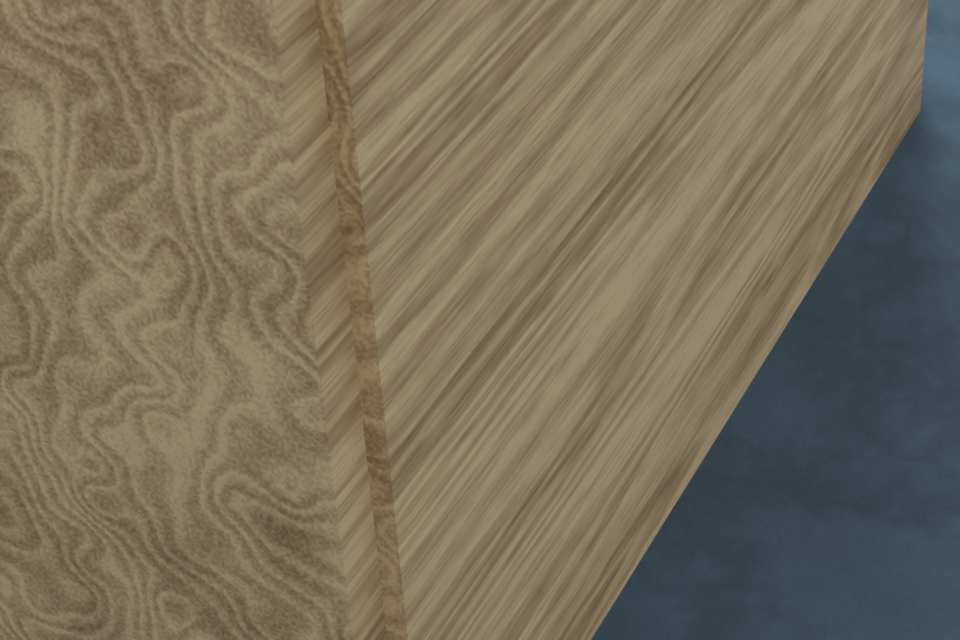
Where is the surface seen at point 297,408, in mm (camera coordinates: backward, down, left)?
(-283, 11, 24)

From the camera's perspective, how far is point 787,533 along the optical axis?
0.409m

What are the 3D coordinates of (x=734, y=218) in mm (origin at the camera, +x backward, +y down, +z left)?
(-411, -19, -48)

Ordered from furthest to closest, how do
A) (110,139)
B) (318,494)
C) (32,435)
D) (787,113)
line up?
(787,113) > (32,435) > (318,494) > (110,139)

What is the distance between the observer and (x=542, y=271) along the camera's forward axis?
1.079 ft

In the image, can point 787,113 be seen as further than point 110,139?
Yes

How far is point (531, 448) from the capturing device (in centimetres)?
34.1

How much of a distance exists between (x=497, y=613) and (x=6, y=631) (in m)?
0.077

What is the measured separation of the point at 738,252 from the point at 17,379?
16.1cm

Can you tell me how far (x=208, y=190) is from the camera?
26.8cm

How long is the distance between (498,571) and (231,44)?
0.117m

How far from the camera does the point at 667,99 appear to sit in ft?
1.189

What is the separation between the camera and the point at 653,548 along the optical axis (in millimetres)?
407

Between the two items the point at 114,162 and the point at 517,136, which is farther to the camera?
the point at 517,136

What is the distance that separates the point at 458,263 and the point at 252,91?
0.054 meters

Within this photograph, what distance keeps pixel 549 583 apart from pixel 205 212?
0.117 m

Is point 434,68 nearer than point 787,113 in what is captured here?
Yes

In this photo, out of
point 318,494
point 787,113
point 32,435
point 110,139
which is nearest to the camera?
point 110,139

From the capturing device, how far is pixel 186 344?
286 millimetres

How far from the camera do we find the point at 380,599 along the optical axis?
0.310 metres

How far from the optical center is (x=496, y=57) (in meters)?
0.296

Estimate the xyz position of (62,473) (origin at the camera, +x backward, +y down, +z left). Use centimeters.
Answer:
(-31.4, 2.2, 6.0)

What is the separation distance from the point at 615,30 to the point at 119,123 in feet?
0.310
